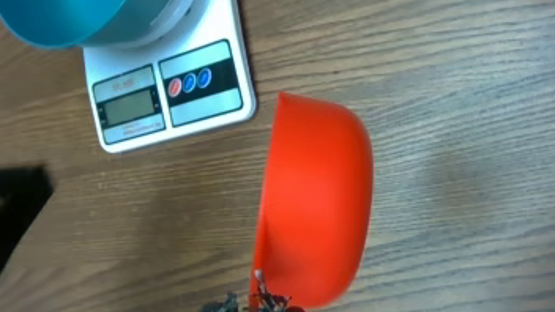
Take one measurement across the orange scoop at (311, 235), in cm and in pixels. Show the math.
Physical size ≈ 2.7 cm
Opposite edges: (258, 228), (364, 243)
Apparent size = √((364 − 258)² + (243 − 228)²) = 107 px
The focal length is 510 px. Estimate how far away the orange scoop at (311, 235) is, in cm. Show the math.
Distance = focal length × physical size ÷ apparent size = 510 × 2.7 ÷ 107 = 12.9 cm
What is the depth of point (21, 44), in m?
0.521
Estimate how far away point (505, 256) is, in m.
0.319
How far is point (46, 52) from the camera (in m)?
0.505
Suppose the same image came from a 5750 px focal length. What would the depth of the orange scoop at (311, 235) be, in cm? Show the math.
Distance = focal length × physical size ÷ apparent size = 5750 × 2.7 ÷ 107 = 145.1 cm
